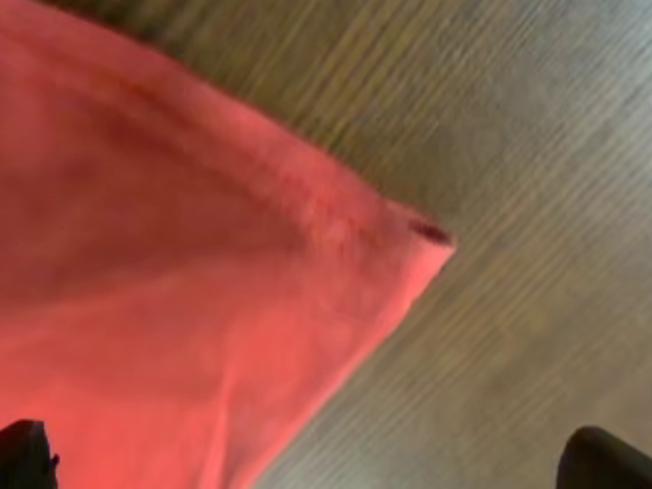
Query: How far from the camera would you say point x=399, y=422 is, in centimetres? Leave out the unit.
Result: 17.1
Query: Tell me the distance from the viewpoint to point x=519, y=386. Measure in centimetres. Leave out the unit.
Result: 16.5
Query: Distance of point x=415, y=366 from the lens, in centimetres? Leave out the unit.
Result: 16.3
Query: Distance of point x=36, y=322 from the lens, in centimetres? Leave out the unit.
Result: 15.5
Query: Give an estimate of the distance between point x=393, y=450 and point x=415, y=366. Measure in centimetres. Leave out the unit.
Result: 2.8
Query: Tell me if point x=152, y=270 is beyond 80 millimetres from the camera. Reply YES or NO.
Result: YES.
